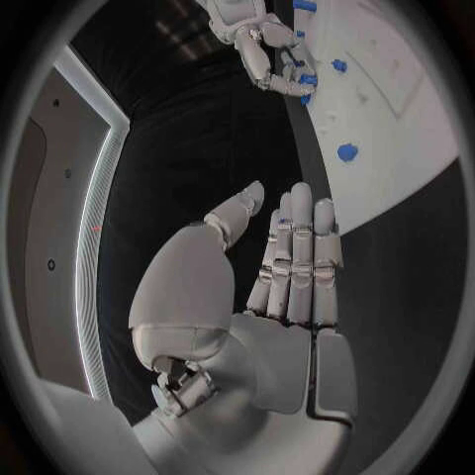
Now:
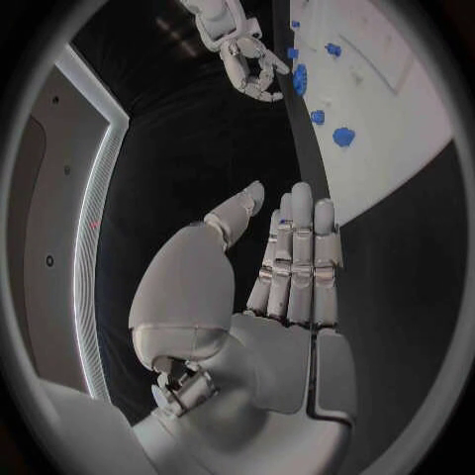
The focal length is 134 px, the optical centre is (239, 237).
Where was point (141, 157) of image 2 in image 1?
[142, 161]
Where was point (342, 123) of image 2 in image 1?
[346, 138]
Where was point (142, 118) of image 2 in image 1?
[142, 122]
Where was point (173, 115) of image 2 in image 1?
[174, 118]
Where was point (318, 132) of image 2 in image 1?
[321, 143]
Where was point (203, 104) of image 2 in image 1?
[204, 107]
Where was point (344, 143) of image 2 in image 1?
[348, 158]
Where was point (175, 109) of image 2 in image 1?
[176, 112]
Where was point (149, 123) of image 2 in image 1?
[150, 126]
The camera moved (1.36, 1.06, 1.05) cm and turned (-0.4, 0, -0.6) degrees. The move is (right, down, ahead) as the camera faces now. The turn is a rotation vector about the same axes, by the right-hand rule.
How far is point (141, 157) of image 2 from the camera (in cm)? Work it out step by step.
Match in image 1: (142, 161)
Lens distortion: too large to triangulate
Estimated depth ≈ 97.2 cm
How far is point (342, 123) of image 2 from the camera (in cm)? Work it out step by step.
Match in image 1: (346, 138)
Lens distortion: too large to triangulate
Estimated depth ≈ 11.9 cm
